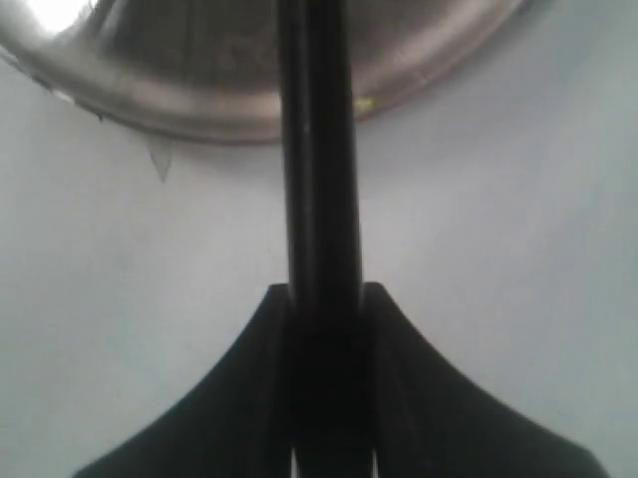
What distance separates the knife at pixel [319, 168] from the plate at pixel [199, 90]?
Around 11.6 centimeters.
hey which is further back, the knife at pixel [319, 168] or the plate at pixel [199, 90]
The plate, by depth.
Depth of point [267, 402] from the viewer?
8.3 centimeters from the camera.
